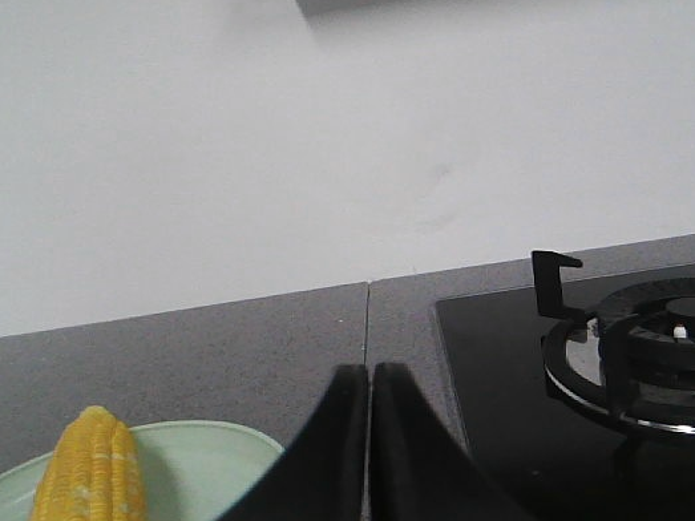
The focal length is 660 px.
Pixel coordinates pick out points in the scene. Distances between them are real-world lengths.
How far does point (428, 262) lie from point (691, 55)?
0.314 metres

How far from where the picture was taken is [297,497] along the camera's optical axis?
72 millimetres

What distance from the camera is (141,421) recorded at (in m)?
0.465

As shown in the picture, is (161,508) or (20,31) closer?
(161,508)

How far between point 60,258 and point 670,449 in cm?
59.1

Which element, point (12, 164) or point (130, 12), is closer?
point (130, 12)

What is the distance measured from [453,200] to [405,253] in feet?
0.239

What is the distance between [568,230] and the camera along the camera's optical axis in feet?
2.153

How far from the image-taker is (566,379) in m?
0.389

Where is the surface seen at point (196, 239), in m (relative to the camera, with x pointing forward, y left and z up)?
(0.678, 0.155, 0.021)

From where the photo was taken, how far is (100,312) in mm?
704

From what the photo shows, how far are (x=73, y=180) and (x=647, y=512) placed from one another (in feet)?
1.921

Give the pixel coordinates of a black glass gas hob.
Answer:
[585,388]

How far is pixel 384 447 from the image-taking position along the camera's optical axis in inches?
3.45

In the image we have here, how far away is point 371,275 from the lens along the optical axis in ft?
2.228

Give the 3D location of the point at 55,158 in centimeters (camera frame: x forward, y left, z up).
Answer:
(66.1, 28.8, 10.1)

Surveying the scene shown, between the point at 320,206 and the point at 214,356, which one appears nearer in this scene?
the point at 214,356

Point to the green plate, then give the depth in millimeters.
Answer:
(199, 461), 371 millimeters

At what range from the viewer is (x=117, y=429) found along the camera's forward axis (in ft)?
1.160
